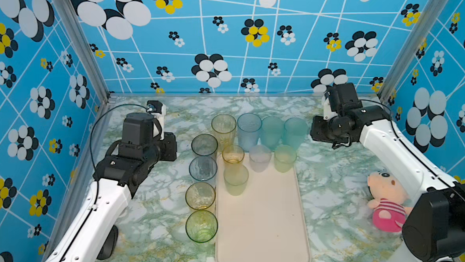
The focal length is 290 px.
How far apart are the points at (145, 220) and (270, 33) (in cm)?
76.4
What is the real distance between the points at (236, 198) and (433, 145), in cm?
68.8
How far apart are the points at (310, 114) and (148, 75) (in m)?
0.679
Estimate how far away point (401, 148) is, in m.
0.537
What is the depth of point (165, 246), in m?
0.848
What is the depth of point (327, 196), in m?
0.946
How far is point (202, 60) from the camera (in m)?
1.153
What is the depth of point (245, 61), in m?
1.152
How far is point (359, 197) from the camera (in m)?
0.942
